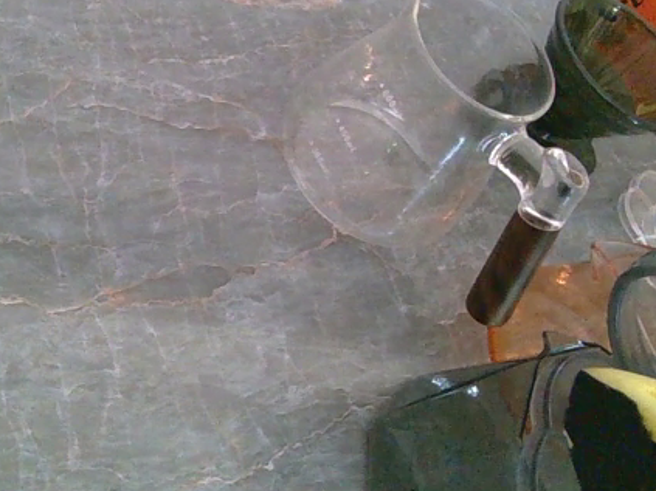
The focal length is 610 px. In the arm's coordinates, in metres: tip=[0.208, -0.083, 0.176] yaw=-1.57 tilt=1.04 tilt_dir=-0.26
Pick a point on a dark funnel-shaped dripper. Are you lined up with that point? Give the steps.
Dark funnel-shaped dripper: at (622, 82)
Spot straight below the gripper: (89, 483)
Error right in the picture ≈ 0.306 m
Error up in the picture ≈ 0.243 m
Picture right, in the arm's axes = (cos(yaw), sin(yaw)) = (cos(-1.57), sin(-1.57)) = (0.001, -1.000)
Picture up, in the arm's axes = (-sin(yaw), cos(yaw)) = (1.000, 0.001)
Move = error right * picture right + error up * picture up = 0.306 * (0.001, -1.000) + 0.243 * (1.000, 0.001) = (0.243, -0.306) m
Goal = tip + move = (0.208, -0.083) + (0.243, -0.306) = (0.451, -0.389) m
Length of the move = sqrt(0.243^2 + (-0.306)^2) = 0.391 m
Lined up (within 0.02 m)? 0.391 >= 0.02, so no
